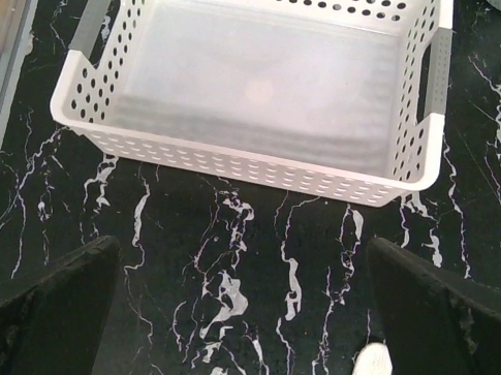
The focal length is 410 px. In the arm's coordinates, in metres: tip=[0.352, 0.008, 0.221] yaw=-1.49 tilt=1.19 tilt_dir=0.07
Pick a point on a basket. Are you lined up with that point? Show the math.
Basket: pixel (257, 63)
Going straight down, the gripper lands at: (241, 293)
Error right in the picture ≈ 0.014 m
Error up in the picture ≈ 0.226 m
Picture right, in the arm's axes = (cos(yaw), sin(yaw)) = (cos(-1.49), sin(-1.49)) = (0.081, -0.997)
Picture up, in the arm's axes = (-sin(yaw), cos(yaw)) = (0.997, 0.081)
Move = error right × picture right + error up × picture up = 0.014 × (0.081, -0.997) + 0.226 × (0.997, 0.081) = (0.226, 0.004) m
Goal = tip + move = (0.352, 0.008) + (0.226, 0.004) = (0.578, 0.012) m
Length of the move = √(0.226² + 0.004²) = 0.226 m
Lined up (within 0.02 m)? 0.226 ≥ 0.02, so no
